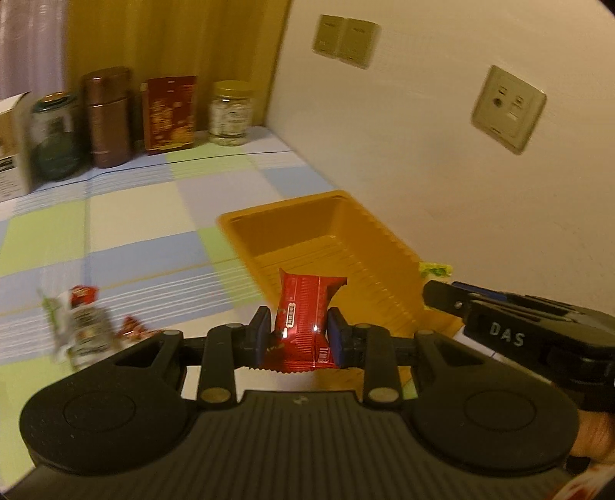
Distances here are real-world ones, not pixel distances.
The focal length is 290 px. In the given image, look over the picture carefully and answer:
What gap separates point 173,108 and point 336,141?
33.7 centimetres

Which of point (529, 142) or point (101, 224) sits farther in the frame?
point (101, 224)

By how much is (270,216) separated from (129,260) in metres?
0.202

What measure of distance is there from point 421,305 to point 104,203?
0.518 metres

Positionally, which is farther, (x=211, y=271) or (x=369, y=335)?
(x=211, y=271)

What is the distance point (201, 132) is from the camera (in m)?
0.640

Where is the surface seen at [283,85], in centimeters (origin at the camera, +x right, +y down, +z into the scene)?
(-3.8, -39.0, 63.5)

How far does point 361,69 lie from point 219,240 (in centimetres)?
38.2

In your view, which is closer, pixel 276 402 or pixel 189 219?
pixel 276 402

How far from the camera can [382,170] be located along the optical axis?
466mm

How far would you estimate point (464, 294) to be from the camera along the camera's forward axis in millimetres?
147

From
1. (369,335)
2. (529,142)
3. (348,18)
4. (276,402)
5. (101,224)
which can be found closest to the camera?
(276,402)

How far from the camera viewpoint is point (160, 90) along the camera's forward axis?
17.68 inches

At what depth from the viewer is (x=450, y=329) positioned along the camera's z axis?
27.6 centimetres

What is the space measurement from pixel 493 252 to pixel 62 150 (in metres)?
0.745

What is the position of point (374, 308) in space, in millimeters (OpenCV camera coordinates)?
(99, 86, 365)

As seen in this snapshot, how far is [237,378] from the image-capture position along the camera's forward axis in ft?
0.861

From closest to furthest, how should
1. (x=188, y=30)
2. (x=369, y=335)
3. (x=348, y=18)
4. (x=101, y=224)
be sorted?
(x=369, y=335)
(x=101, y=224)
(x=348, y=18)
(x=188, y=30)

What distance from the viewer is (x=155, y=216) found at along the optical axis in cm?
40.7

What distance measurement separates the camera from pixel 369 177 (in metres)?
0.495

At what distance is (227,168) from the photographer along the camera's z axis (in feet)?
1.804

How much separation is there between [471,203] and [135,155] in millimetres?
630

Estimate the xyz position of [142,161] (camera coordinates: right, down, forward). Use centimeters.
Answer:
(-32.4, -16.8, 51.3)
